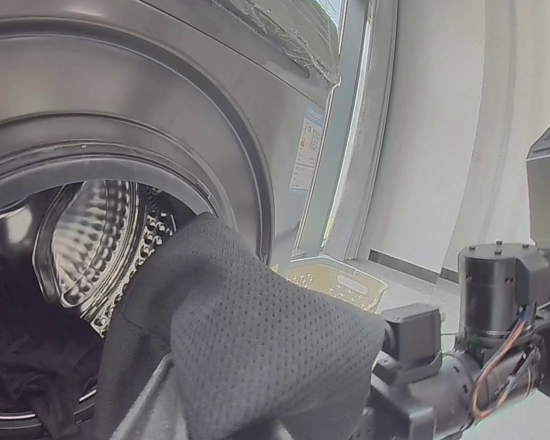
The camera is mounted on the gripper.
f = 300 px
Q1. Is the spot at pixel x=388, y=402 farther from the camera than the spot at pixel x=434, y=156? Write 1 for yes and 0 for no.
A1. 0

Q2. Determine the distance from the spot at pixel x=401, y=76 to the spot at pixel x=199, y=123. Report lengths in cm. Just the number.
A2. 246.2

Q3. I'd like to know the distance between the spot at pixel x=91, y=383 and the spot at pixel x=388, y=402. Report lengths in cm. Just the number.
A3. 33.6

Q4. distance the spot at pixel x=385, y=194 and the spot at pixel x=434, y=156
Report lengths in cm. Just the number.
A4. 46.8

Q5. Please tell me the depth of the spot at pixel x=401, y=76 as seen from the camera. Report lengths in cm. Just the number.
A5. 219.8

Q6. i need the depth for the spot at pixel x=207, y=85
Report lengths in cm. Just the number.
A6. 20.8

